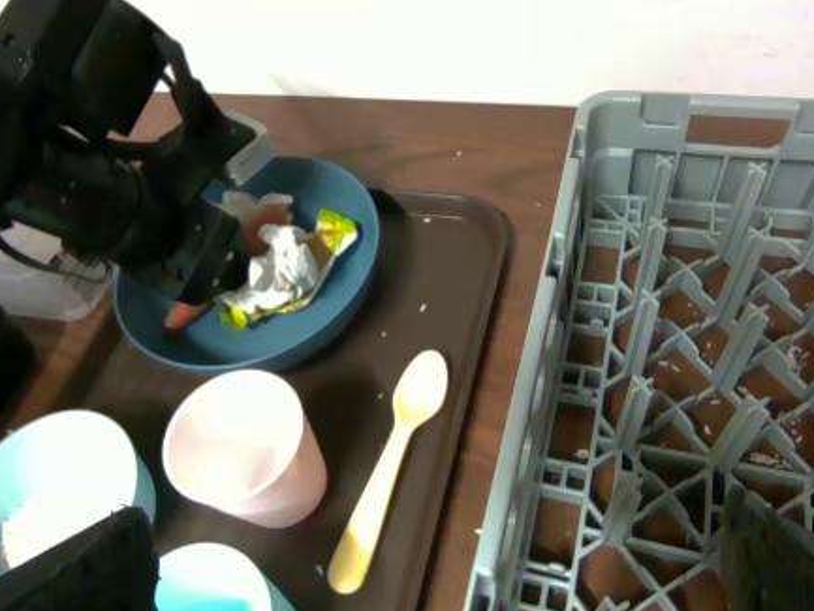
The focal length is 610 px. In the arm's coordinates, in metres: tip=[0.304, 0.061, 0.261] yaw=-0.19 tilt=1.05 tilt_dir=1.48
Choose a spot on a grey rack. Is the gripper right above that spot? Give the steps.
Grey rack: pixel (692, 395)
Where the gripper would land: below the image
Gap right in the image ≈ 0.123 m
Gap up in the image ≈ 0.162 m
Image right, in the arm's axes = (cos(yaw), sin(yaw)) = (cos(-0.19), sin(-0.19)) = (0.982, -0.189)
Image up, in the arm's axes = (-sin(yaw), cos(yaw)) = (0.189, 0.982)
Move = gap right × image right + gap up × image up = 0.123 × (0.982, -0.189) + 0.162 × (0.189, 0.982) = (0.151, 0.136) m
Goal = tip + move = (0.304, 0.061) + (0.151, 0.136) = (0.455, 0.197) m
Length of the move = √(0.151² + 0.136²) = 0.203 m
Lined up (within 0.02 m)? 0.203 ≥ 0.02, so no
